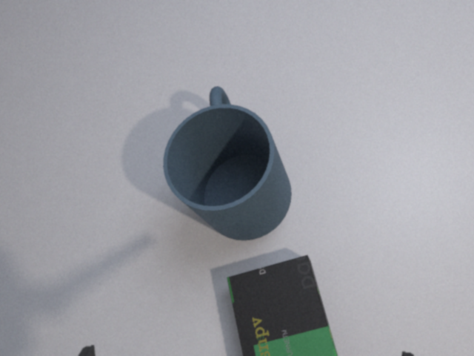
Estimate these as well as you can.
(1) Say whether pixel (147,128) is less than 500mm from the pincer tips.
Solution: yes
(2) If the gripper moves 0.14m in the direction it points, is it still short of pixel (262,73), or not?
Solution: yes
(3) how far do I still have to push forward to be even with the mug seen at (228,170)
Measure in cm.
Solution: 27.3cm
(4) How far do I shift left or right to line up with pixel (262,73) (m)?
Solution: right 0.011m
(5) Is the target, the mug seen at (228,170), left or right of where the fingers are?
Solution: left
